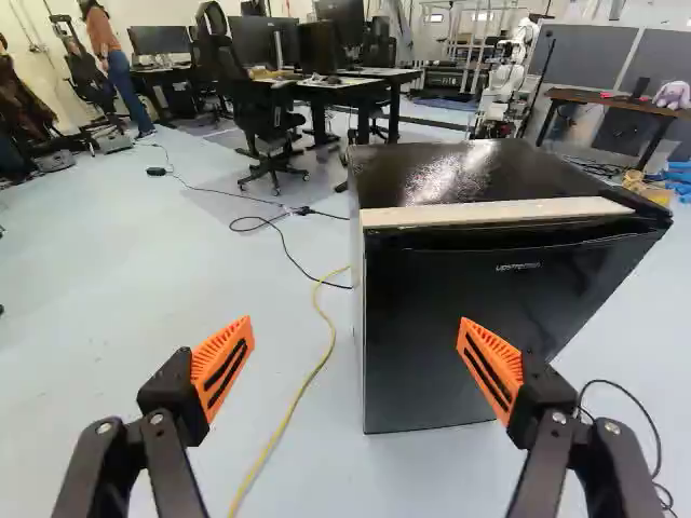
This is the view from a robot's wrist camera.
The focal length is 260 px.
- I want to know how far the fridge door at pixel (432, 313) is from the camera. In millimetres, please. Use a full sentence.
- The camera sees the fridge door at pixel (432, 313) at a depth of 447 mm.
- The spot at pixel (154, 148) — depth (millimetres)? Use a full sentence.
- In this image, the depth of the spot at pixel (154, 148) is roughly 3454 mm.
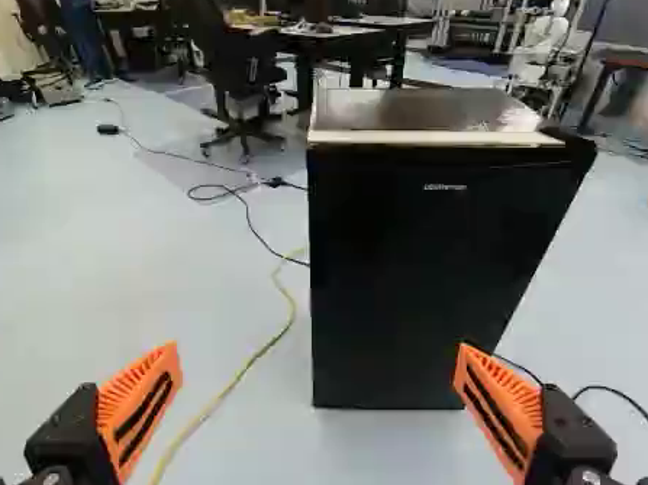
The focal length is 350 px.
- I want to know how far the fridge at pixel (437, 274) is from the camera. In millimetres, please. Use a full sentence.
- The camera sees the fridge at pixel (437, 274) at a depth of 691 mm.
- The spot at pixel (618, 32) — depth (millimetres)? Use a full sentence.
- In this image, the depth of the spot at pixel (618, 32) is roughly 2840 mm.
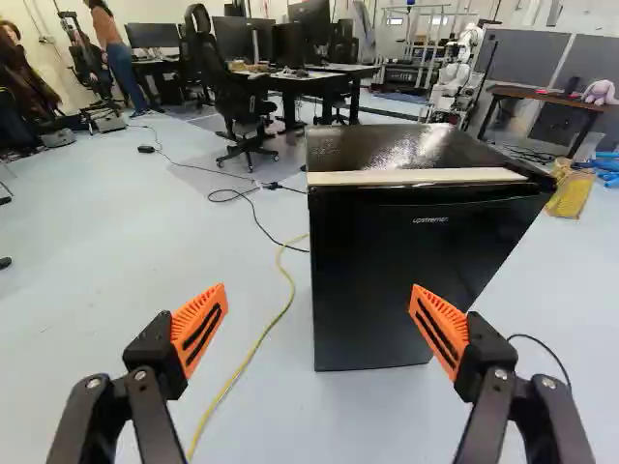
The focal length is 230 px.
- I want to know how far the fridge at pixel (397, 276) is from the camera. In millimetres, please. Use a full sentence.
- The camera sees the fridge at pixel (397, 276) at a depth of 542 mm.
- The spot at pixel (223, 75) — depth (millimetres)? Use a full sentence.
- In this image, the depth of the spot at pixel (223, 75) is roughly 1641 mm.
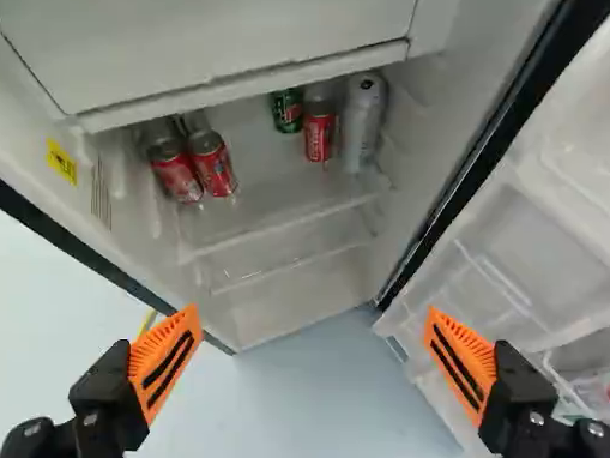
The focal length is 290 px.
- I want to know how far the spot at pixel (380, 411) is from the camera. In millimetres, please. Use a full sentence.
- The camera sees the spot at pixel (380, 411) at a depth of 649 mm.
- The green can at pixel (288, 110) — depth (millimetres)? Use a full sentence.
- In this image, the depth of the green can at pixel (288, 110) is roughly 557 mm.
